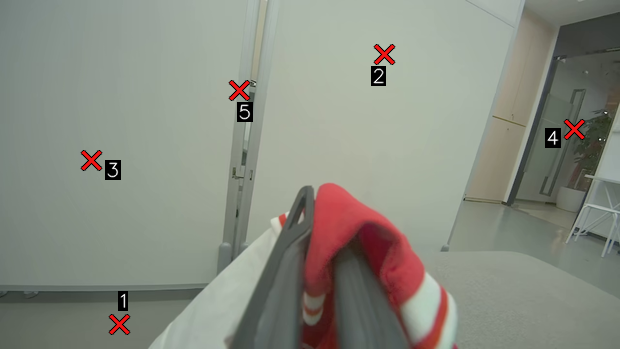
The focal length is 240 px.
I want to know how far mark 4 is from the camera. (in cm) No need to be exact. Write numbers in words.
three hundred thirty-one centimetres

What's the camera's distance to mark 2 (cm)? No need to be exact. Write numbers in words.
eighty-two centimetres

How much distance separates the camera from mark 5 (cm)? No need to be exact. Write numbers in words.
seventy-two centimetres

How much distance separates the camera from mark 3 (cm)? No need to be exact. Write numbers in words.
sixty-five centimetres

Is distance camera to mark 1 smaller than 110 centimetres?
yep

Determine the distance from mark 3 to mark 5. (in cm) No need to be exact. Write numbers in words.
forty-six centimetres

